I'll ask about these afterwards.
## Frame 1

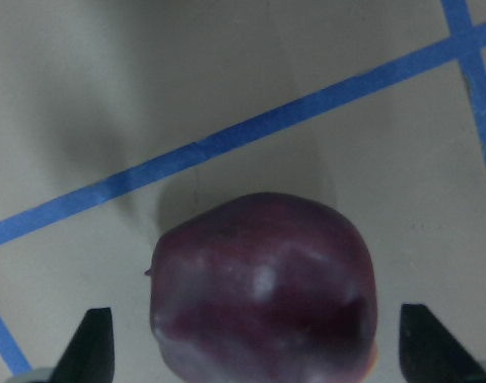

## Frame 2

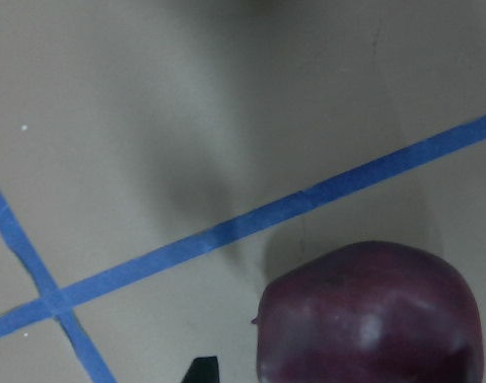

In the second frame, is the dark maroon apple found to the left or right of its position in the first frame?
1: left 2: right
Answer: 2
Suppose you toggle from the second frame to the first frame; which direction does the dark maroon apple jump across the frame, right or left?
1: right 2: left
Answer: 2
